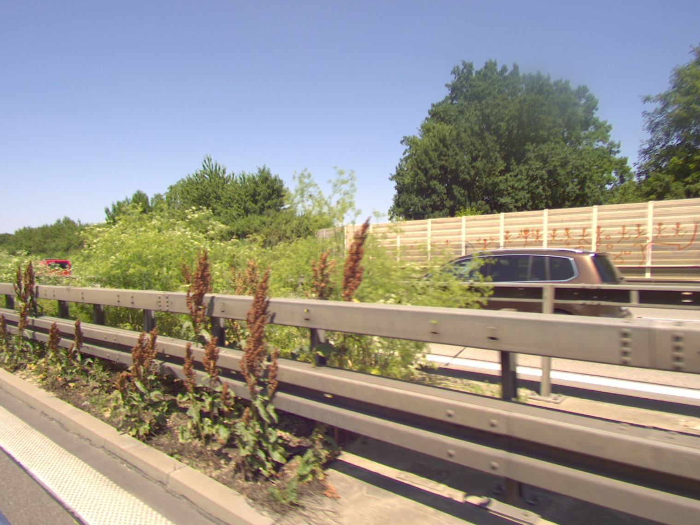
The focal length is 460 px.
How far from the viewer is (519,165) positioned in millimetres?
41407

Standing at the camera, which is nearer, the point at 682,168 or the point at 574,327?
the point at 574,327

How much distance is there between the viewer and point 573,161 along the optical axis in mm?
38712

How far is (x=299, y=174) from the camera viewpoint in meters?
4.03

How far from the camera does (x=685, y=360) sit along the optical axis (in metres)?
1.87

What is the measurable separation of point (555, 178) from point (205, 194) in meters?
37.2

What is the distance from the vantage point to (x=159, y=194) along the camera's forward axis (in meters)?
78.4

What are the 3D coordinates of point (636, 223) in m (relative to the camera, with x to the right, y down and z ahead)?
(11.78, -1.56, 19.39)

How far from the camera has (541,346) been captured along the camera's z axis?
2221 mm

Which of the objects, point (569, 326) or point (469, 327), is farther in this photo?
point (469, 327)

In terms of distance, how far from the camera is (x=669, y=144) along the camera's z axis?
26068 mm

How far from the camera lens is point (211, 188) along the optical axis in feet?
177

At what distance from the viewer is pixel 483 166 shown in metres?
36.2

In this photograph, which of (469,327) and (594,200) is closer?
(469,327)

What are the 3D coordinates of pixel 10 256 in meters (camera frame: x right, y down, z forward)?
(-11.31, -0.18, 14.82)

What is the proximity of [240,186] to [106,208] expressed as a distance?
31849 mm

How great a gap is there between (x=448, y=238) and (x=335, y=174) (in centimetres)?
2109

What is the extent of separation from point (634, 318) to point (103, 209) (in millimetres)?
78939

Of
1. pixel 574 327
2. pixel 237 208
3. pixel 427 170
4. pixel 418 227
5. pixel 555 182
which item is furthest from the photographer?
pixel 237 208

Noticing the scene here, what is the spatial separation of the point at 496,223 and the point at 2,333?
20160 mm

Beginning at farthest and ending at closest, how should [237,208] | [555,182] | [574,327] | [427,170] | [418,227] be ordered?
1. [237,208]
2. [555,182]
3. [427,170]
4. [418,227]
5. [574,327]

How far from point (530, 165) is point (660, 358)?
4052 cm

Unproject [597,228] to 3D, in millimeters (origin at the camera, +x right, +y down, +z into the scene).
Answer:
(10644, -1415, 20210)
